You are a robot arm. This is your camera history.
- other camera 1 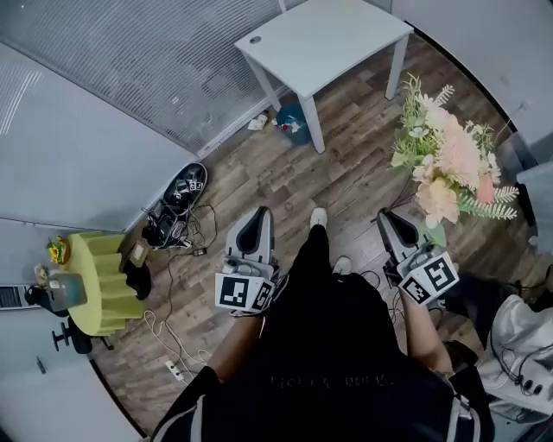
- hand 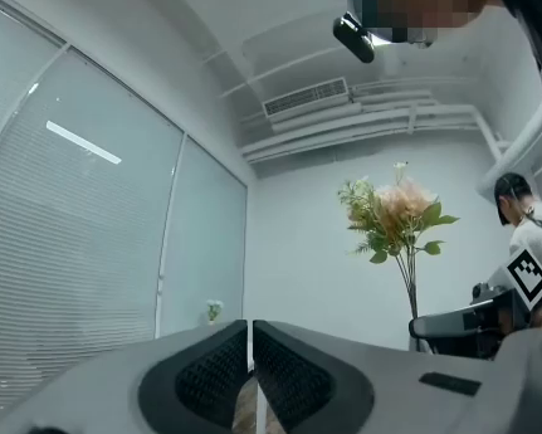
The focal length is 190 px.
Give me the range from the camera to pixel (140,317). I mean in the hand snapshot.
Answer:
About 19.2 inches from the camera.
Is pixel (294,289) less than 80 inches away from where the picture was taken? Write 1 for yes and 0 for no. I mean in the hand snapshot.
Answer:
1
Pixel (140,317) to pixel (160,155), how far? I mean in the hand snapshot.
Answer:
About 22.4 inches.
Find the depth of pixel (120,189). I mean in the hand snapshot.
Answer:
Roughly 18.0 inches.
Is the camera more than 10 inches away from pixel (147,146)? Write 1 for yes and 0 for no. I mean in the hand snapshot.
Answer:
1
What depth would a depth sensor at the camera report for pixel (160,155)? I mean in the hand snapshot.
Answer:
Close to 23.5 inches.
